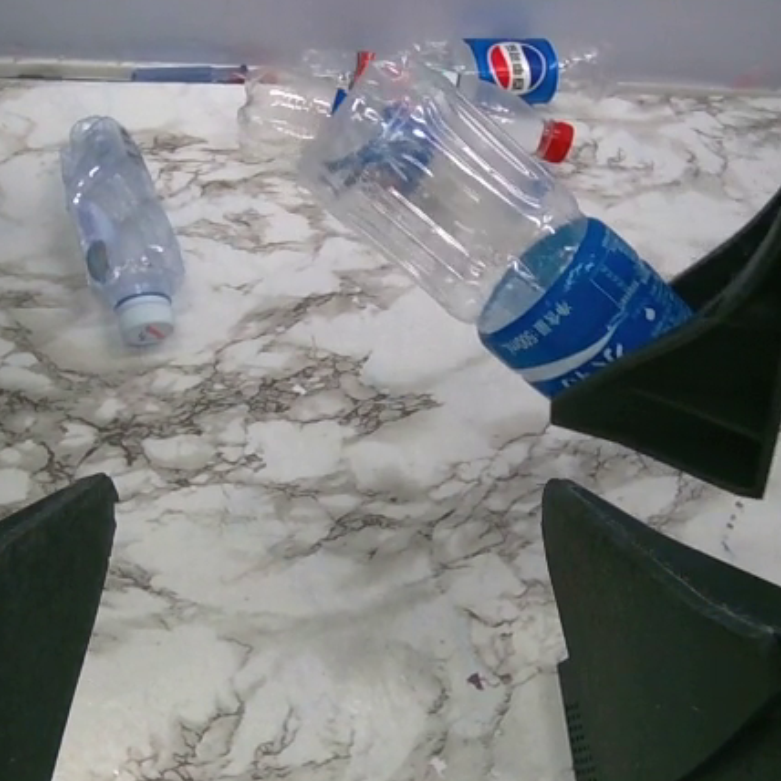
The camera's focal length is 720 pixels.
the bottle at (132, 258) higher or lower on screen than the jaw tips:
Higher
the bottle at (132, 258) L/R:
Left
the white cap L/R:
Left
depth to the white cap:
16.4 inches
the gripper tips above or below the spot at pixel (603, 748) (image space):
Above
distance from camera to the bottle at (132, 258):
17.0 inches
